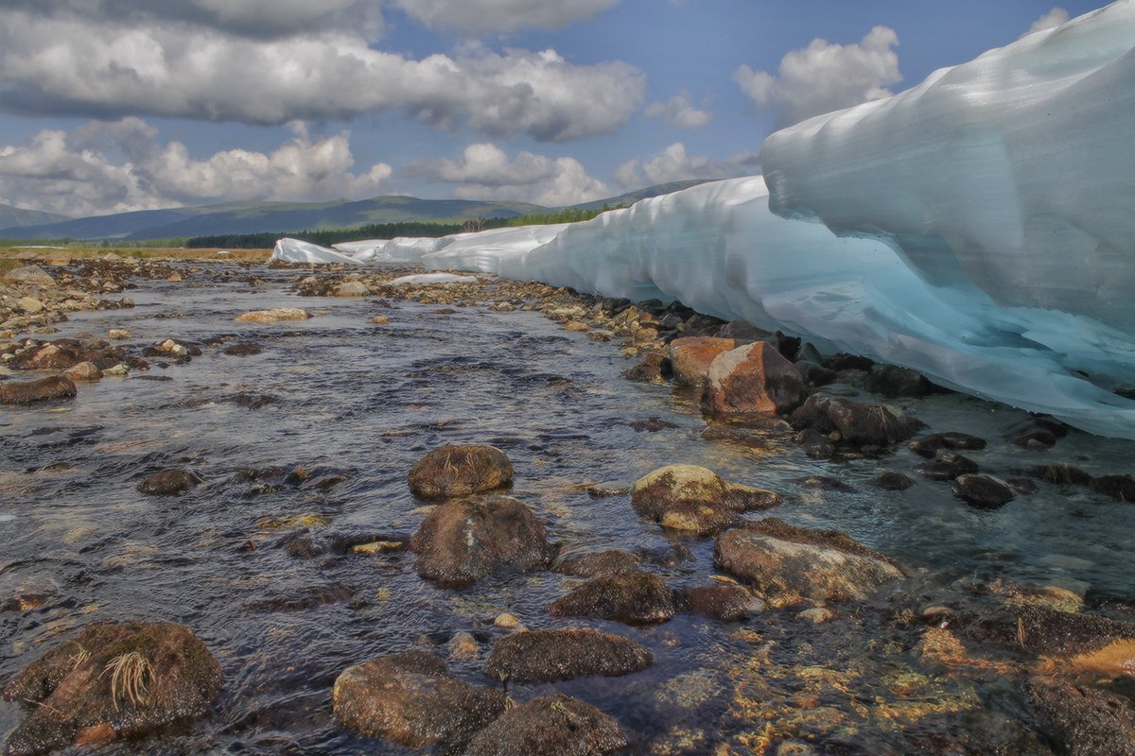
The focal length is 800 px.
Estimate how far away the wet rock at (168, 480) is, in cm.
499.6
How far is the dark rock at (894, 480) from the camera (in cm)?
512.1
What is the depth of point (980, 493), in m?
4.770
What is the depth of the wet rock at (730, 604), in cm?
347.9
